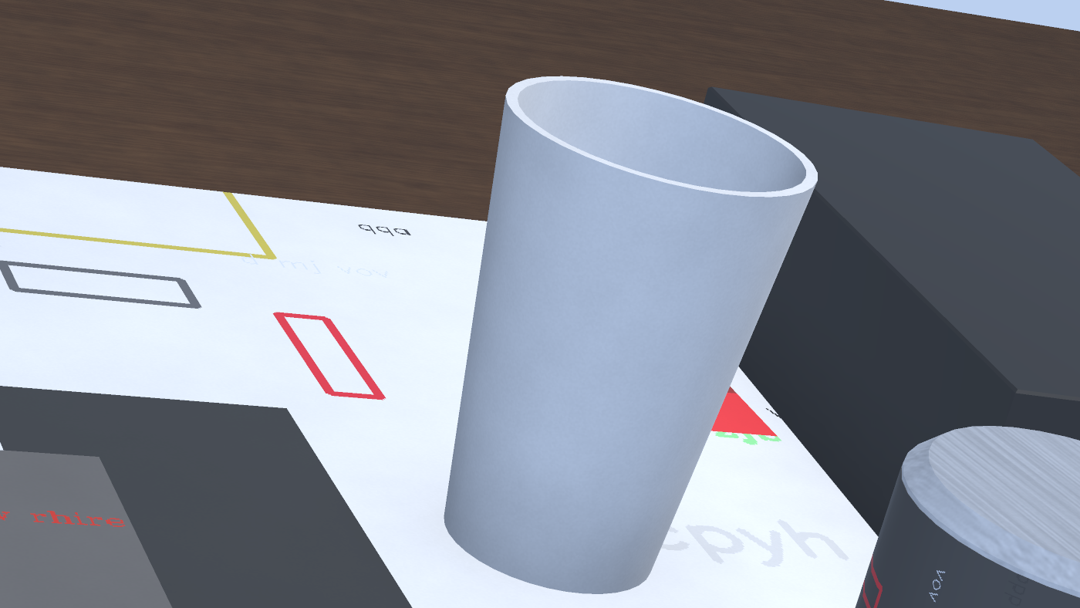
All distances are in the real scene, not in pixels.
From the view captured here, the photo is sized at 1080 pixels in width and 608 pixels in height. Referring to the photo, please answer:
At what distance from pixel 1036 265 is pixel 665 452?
192 mm

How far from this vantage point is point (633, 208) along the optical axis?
66.0 centimetres

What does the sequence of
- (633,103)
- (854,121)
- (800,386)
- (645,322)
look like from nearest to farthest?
1. (645,322)
2. (633,103)
3. (800,386)
4. (854,121)

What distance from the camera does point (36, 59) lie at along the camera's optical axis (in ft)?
13.225

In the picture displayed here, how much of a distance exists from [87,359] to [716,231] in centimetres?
19.8

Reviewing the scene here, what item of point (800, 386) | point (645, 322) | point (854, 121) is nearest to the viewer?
point (645, 322)

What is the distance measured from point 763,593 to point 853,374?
10.2cm

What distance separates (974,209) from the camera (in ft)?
2.886

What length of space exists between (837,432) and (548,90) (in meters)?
0.164

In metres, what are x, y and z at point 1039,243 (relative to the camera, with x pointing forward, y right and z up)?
(0.862, 0.154, 0.019)

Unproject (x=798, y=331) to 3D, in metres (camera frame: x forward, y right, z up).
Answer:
(0.852, 0.079, -0.008)

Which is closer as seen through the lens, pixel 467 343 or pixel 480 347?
pixel 480 347

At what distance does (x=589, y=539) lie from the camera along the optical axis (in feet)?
2.298

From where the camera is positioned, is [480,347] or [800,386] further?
[800,386]

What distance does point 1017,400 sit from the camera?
0.730 meters

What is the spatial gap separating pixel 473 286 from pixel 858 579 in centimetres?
19.3

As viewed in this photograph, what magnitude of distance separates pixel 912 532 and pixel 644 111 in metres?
0.220

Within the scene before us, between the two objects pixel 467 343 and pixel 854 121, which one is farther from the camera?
pixel 854 121

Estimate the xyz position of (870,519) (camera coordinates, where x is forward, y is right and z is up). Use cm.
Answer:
(79.5, 9.4, -6.1)

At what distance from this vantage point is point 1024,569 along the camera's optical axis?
1.692ft

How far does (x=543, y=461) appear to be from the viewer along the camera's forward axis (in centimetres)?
69.2

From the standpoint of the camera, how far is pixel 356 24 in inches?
182.87

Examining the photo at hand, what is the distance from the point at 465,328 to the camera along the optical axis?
0.862 m
